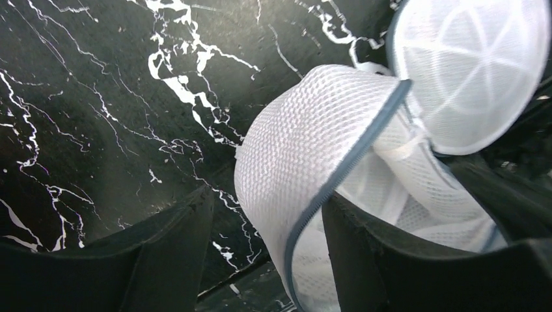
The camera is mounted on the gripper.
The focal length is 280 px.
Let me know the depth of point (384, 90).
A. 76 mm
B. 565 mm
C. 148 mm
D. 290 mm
C. 148 mm
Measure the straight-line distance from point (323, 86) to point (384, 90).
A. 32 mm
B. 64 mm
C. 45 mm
A. 32 mm
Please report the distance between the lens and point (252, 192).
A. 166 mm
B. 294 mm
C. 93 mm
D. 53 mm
A. 166 mm
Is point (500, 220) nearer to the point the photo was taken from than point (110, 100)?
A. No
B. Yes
B. Yes
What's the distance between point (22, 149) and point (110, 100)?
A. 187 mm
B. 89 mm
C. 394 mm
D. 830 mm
B. 89 mm
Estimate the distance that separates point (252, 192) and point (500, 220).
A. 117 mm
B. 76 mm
A. 117 mm
